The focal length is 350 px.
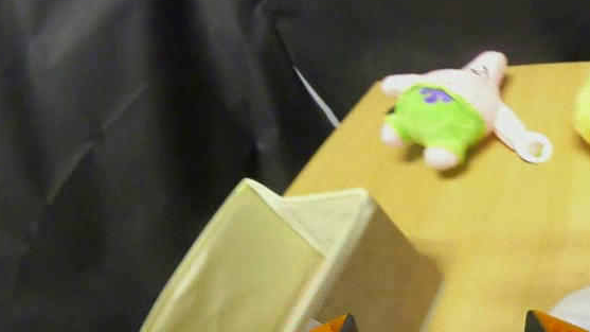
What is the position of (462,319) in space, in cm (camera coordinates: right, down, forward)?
(15.4, 18.0, 28.8)

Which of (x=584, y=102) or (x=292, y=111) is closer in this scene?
(x=584, y=102)

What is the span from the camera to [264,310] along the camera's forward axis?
0.392m

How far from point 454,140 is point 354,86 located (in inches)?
30.07

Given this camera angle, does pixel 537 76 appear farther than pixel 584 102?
Yes

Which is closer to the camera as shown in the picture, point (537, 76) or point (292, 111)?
point (537, 76)

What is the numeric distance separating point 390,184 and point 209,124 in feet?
2.273

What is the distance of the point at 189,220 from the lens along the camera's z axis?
39.17 inches

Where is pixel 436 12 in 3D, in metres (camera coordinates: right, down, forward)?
(0.307, -0.436, 0.720)

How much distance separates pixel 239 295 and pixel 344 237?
0.210m

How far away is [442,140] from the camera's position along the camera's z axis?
0.418 m

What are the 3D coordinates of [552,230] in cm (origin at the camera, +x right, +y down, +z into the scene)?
(26.5, 8.1, 28.7)

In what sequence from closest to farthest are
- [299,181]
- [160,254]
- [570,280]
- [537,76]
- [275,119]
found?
[570,280] → [537,76] → [299,181] → [160,254] → [275,119]

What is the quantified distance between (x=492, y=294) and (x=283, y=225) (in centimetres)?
25.1

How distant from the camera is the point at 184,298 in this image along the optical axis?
1.148 ft

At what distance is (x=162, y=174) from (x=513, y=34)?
0.976 metres

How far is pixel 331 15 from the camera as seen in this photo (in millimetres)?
964

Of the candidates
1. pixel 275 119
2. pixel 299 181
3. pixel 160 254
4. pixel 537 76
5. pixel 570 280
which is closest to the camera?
pixel 570 280

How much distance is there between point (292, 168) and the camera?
1205 millimetres

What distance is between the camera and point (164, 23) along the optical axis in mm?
916

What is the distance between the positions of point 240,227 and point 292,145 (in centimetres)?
82.4

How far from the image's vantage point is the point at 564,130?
0.366m

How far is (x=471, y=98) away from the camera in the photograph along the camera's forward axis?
1.343ft
